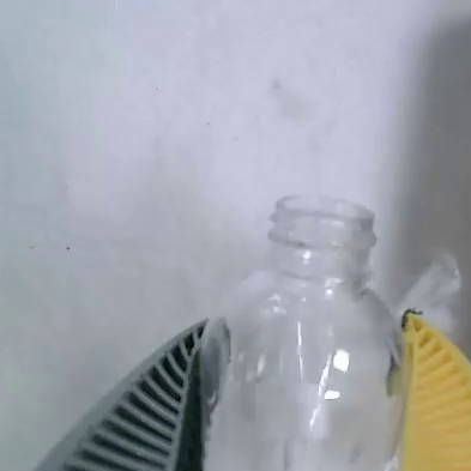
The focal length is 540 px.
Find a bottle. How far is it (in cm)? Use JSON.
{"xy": [301, 348], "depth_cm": 11.8}
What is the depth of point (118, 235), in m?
0.212
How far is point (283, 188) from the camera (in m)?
0.215
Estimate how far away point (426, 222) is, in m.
0.209
